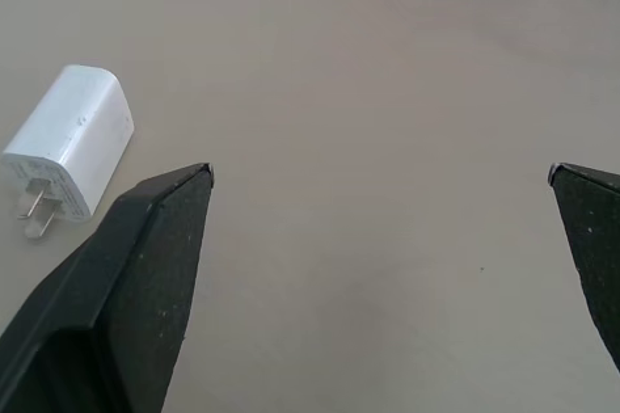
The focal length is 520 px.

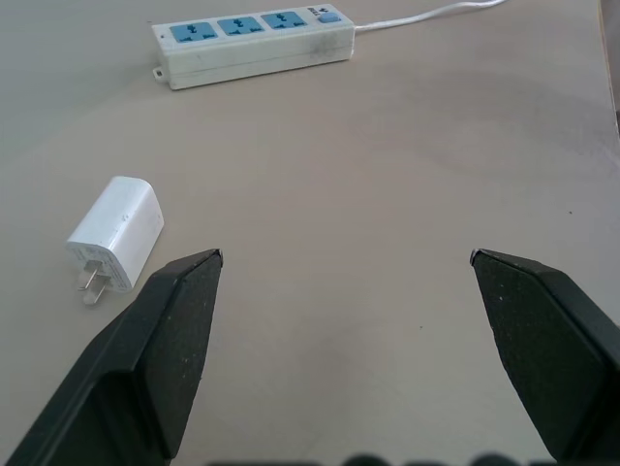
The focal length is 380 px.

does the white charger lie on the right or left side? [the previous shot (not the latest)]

Left.

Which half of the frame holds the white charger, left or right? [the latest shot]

Left.

